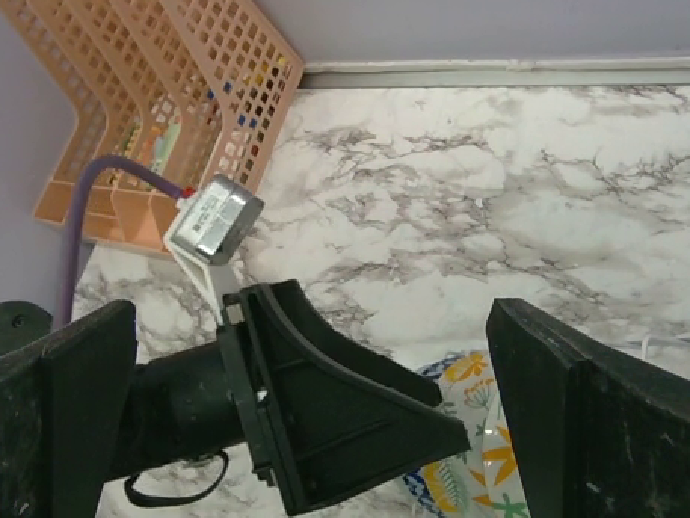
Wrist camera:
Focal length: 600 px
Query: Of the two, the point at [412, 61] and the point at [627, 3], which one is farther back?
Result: point at [412, 61]
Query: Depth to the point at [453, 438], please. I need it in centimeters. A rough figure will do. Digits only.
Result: 28
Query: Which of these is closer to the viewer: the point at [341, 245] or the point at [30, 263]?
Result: point at [341, 245]
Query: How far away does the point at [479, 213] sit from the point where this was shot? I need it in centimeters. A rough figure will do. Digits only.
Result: 62
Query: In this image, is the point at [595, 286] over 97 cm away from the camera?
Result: no
